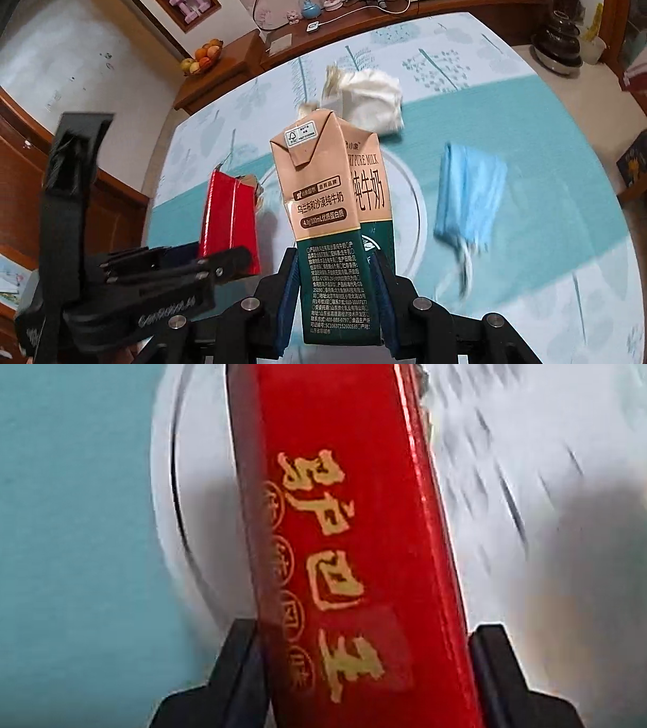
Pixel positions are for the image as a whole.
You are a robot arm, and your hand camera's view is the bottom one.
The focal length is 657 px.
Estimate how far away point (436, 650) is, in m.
0.096
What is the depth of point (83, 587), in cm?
18.8
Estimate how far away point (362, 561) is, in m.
0.099
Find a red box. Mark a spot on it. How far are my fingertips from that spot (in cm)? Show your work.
Where the fingertips would meet: at (371, 630), depth ≈ 13.1 cm
Red box: at (347, 520), depth ≈ 10.1 cm
Forward = object depth − fingertip depth = 10.1 − 13.1 = -3.0 cm
Right of the fingertips ≈ -0.4 cm
Down from the fingertips ≈ -2.5 cm
Total distance = √(forward² + right² + down²) = √((-3.0)² + (-0.4)² + (-2.5)²) = 3.9 cm
